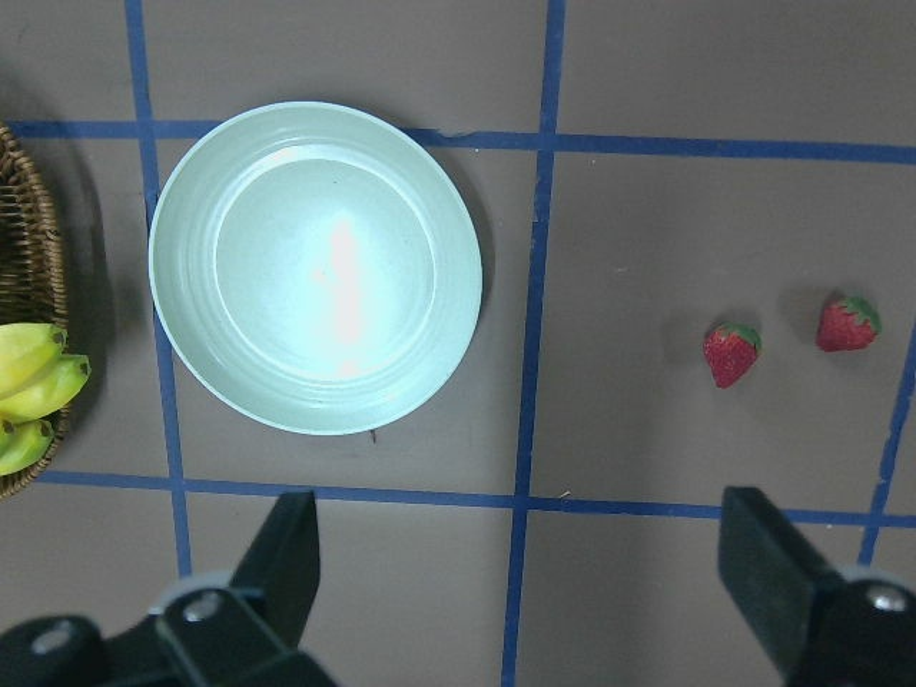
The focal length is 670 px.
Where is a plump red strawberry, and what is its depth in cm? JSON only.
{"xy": [733, 344], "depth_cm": 39.4}
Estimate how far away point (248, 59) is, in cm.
38.5
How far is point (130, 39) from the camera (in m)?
0.38
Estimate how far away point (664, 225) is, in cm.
40.2
